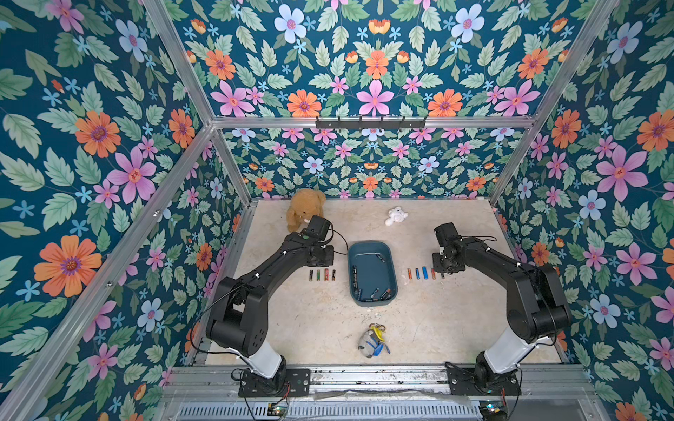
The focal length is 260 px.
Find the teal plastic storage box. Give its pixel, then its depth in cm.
(372, 274), 97.5 cm
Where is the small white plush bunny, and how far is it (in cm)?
(396, 214), 111.9 cm
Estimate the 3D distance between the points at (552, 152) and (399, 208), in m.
0.583
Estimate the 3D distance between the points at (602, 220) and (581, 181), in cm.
13.5
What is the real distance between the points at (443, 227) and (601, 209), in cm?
43.0
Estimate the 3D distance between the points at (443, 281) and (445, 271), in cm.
12.0
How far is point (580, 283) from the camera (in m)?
0.793
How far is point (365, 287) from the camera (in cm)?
93.8
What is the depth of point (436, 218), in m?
1.160
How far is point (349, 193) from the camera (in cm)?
124.7
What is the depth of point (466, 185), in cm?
121.4
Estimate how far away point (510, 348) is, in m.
0.569
